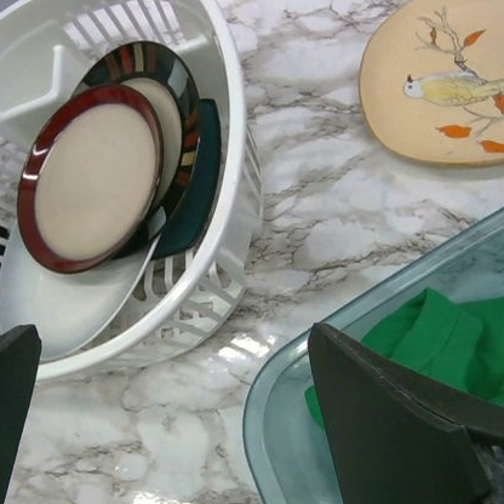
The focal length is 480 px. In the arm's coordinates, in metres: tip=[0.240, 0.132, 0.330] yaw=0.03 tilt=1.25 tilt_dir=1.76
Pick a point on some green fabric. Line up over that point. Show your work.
Green fabric: at (493, 349)
Going straight down, the gripper lands at: (335, 404)
Error right in the image ≈ 0.121 m
Error up in the image ≈ 0.027 m
Image right, in the arm's axes = (cos(yaw), sin(yaw)) = (cos(0.03), sin(0.03)) = (1.000, 0.030)
Image up, in the arm's axes = (-sin(yaw), cos(yaw)) = (-0.030, 1.000)
Move = error right × image right + error up × image up = 0.121 × (1.000, 0.030) + 0.027 × (-0.030, 1.000) = (0.120, 0.031) m
New position = tip + move = (0.240, 0.132) + (0.120, 0.031) = (0.360, 0.163) m
Distance to move = √(0.120² + 0.031²) = 0.124 m
Lined up already (within 0.02 m)? 0.124 ≥ 0.02, so no
